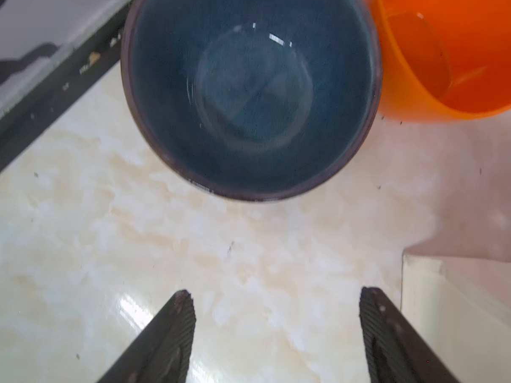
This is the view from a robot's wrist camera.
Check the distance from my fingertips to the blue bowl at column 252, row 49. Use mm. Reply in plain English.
The blue bowl at column 252, row 49 sits 166 millimetres from the gripper's fingertips.
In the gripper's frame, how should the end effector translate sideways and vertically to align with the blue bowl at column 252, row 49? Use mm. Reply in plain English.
In gripper coordinates, pointing the fingers straight at the blue bowl at column 252, row 49 calls for a shift of 15 millimetres to the left and 56 millimetres up.
